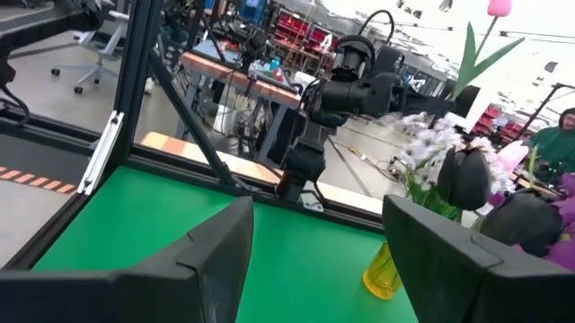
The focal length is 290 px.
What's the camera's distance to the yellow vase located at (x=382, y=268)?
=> 0.525 meters
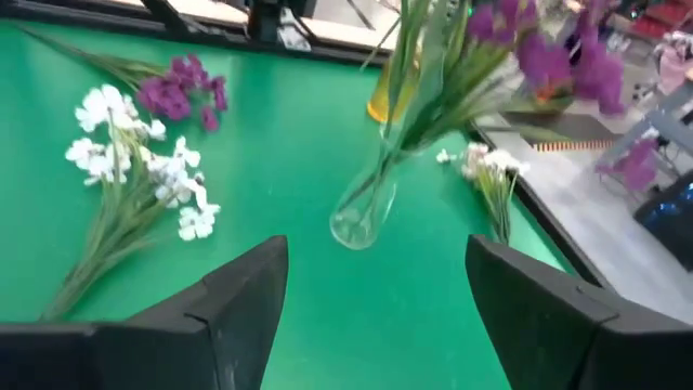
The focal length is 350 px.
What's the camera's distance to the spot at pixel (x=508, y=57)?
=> 0.243 meters
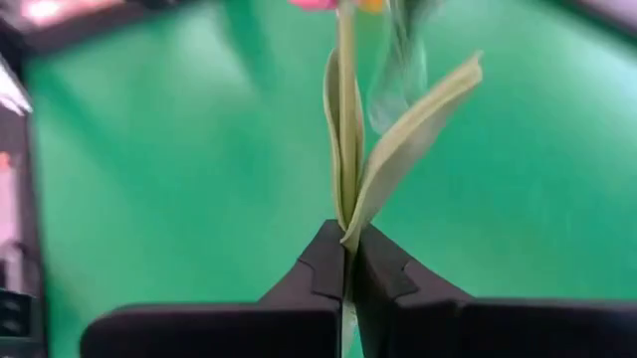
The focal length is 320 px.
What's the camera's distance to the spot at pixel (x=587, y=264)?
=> 0.278 meters
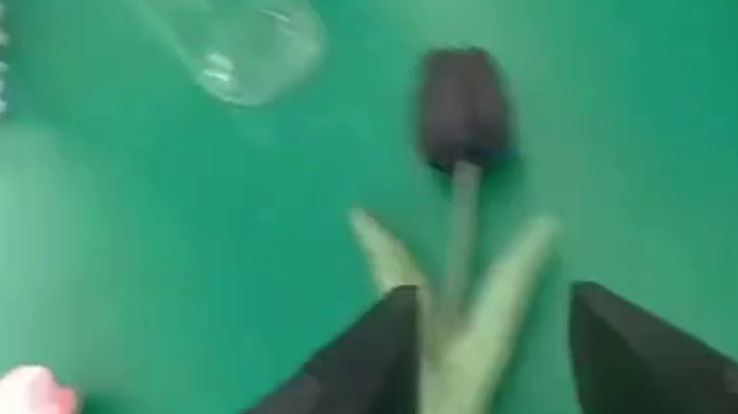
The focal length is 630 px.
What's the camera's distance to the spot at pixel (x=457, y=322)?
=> 0.219 meters
